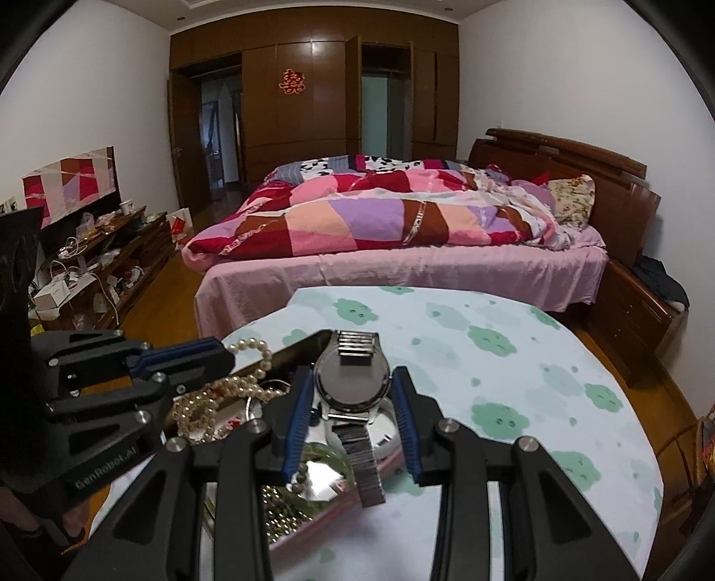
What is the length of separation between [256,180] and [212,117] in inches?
69.40

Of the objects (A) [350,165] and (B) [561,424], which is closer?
(B) [561,424]

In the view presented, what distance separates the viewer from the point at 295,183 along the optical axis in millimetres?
1490

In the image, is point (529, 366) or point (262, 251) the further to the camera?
point (262, 251)

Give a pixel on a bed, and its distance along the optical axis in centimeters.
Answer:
(402, 233), 89.5 centimeters

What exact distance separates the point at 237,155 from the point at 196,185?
4.230ft

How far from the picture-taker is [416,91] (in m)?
2.426

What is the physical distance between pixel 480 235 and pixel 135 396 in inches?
43.39

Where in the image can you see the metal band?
(366, 465)

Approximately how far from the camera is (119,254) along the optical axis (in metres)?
1.268

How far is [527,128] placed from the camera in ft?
5.532

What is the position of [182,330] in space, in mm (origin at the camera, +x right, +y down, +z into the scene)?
(-886, 133, 1268)

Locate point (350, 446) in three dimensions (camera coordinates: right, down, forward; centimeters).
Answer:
(0.0, 6.1, 10.8)

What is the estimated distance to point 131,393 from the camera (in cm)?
8.6

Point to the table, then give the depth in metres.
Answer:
(492, 357), 0.300 metres

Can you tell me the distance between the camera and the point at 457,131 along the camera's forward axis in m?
2.818

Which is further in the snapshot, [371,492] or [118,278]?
[118,278]

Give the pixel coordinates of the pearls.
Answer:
(266, 355)

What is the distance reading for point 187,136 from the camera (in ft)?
8.420

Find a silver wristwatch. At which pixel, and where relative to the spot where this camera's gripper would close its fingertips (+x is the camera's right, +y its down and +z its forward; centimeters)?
[350, 379], offset (0.0, -0.3, -1.0)

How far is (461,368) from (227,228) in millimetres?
874

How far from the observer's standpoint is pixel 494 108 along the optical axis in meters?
2.025
